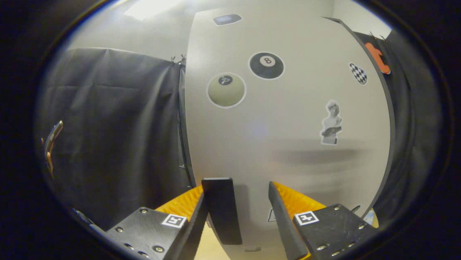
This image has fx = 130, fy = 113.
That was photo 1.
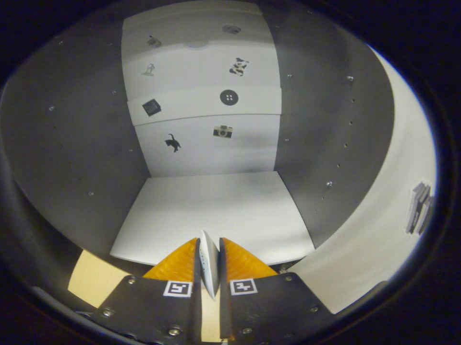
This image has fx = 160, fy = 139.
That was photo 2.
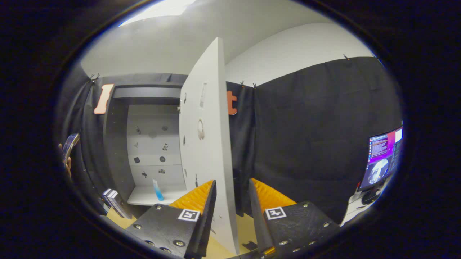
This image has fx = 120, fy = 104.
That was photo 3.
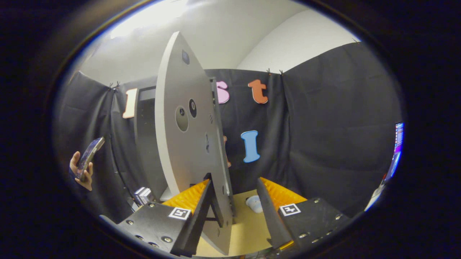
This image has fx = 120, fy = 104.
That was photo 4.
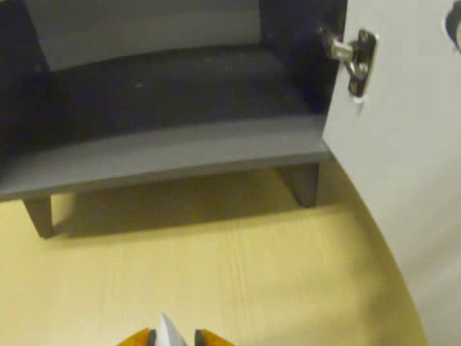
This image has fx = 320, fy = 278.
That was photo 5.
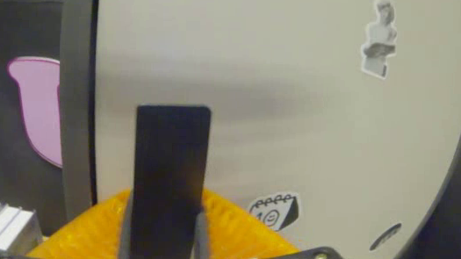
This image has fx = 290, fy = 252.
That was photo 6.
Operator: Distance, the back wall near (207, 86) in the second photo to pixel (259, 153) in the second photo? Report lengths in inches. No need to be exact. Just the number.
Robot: 9
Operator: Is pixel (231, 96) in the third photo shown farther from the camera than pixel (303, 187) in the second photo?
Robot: yes
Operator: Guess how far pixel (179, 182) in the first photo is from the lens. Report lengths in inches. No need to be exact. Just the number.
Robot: 36
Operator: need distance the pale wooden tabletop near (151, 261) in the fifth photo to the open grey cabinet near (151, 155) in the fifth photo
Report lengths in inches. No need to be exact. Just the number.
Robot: 5
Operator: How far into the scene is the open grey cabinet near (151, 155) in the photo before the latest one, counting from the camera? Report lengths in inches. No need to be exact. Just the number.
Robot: 11
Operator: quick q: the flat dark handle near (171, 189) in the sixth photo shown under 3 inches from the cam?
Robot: no
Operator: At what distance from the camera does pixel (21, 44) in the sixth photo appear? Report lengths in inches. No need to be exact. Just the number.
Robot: 18
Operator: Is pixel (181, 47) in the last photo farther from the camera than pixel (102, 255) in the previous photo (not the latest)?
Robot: no
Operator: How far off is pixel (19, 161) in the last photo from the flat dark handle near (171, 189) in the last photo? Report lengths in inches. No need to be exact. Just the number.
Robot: 24
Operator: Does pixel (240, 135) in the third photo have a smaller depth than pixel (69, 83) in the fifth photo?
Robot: no
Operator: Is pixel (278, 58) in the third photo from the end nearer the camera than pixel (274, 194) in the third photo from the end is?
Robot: no
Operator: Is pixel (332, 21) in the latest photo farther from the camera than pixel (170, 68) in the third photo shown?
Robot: no
